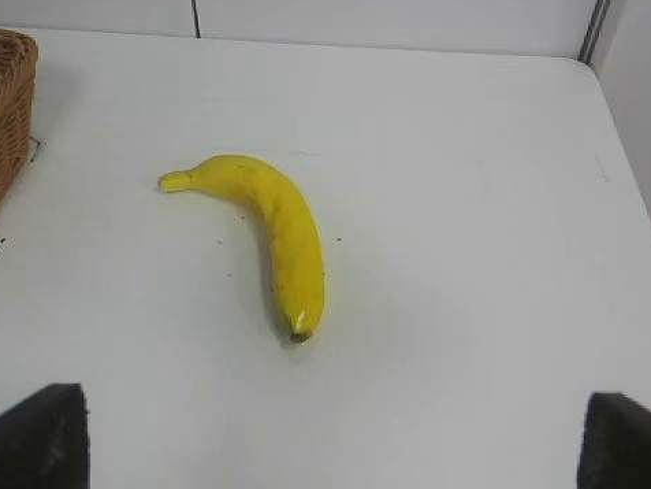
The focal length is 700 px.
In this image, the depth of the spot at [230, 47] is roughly 716 mm.
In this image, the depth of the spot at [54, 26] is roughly 727 mm.
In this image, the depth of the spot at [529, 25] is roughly 682 mm.
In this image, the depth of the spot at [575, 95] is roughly 654 mm.
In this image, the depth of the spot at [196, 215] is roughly 531 mm.
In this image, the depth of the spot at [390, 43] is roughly 708 mm.
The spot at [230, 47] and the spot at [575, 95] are 339 mm apart.
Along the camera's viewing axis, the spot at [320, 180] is 560 mm out.
